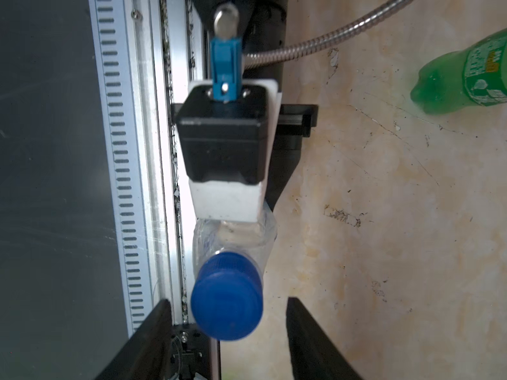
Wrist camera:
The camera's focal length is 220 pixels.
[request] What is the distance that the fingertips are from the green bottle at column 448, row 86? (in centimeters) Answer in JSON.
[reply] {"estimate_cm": 30.9}
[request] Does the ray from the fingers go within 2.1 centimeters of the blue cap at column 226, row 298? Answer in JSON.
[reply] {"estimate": true}
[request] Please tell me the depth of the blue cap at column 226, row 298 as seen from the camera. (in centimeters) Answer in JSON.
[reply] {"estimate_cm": 9.2}
